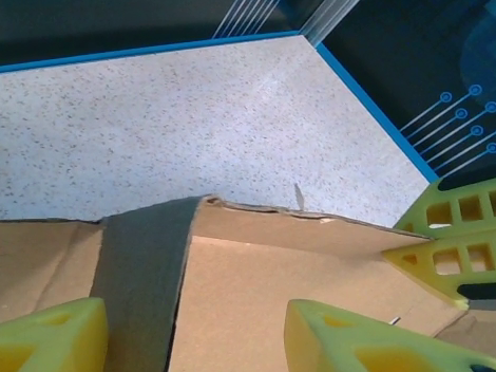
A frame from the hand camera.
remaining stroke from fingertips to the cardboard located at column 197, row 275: 0.07 metres
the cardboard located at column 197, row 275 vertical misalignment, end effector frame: down: 0.05 metres
